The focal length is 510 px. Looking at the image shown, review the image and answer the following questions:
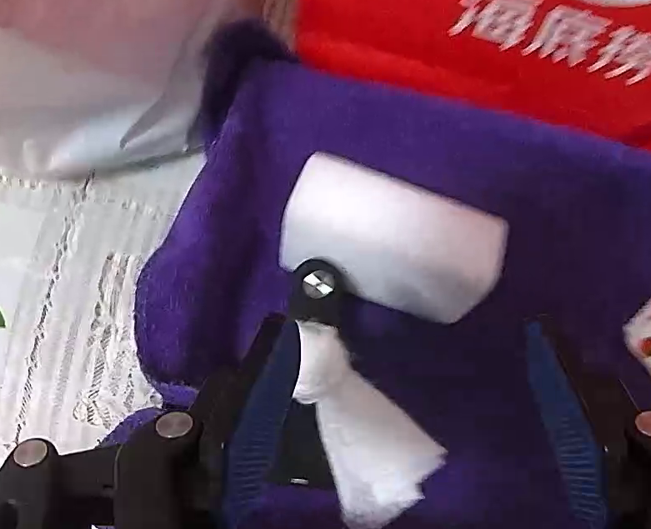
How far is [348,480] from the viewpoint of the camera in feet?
0.620

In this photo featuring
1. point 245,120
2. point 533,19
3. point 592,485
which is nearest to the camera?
point 592,485

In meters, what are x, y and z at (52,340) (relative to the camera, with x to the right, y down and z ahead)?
(-0.122, 0.036, 0.203)

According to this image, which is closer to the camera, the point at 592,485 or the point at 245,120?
the point at 592,485

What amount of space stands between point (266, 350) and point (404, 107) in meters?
0.160

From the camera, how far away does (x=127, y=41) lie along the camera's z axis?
16.6cm

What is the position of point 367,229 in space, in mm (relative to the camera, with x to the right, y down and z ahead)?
(15, -12, 183)

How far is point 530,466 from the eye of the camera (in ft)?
0.656

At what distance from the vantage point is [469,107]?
22.8 cm

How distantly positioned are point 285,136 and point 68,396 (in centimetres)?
15.1

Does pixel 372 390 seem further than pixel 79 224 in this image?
No

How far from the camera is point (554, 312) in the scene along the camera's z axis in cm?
22.9

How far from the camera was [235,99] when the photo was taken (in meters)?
0.218

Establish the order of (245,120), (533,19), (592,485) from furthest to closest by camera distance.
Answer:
(245,120) → (533,19) → (592,485)

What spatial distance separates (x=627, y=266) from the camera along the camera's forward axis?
239 millimetres

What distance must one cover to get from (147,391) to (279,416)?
0.123 m

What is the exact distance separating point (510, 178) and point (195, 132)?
155 mm

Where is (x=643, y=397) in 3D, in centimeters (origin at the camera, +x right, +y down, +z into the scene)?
(15.1, 7.1, 21.2)

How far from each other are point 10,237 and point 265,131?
5.38 inches

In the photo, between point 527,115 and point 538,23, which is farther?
point 527,115

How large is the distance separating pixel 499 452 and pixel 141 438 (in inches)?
6.65

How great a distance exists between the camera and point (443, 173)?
23.7 centimetres

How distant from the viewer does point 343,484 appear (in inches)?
7.45
